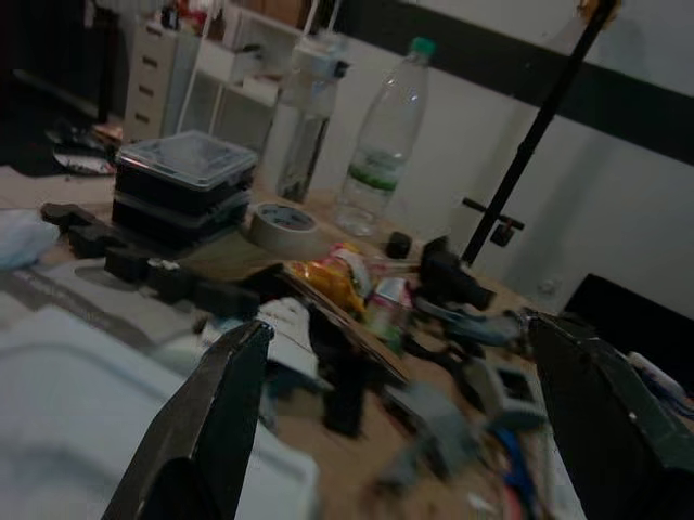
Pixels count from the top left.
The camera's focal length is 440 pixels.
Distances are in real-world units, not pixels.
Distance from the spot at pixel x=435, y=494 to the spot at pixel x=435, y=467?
22 millimetres
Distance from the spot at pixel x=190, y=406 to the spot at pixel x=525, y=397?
381 millimetres
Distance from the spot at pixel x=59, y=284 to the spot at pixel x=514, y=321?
495 millimetres
